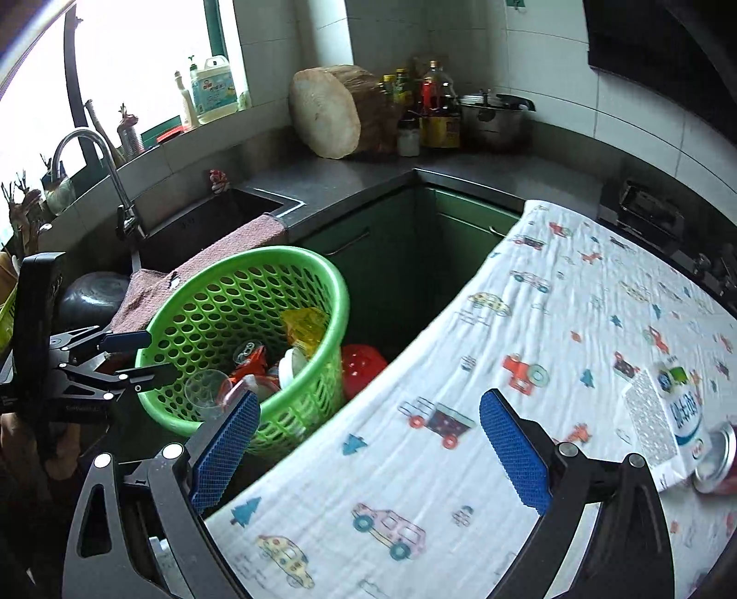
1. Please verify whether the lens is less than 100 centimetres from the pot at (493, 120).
yes
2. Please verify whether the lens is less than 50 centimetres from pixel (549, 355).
yes
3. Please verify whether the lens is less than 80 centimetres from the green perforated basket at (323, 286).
yes
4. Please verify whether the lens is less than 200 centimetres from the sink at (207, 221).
yes
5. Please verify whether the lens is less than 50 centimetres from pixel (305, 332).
yes
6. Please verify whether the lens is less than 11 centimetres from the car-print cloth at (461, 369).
no
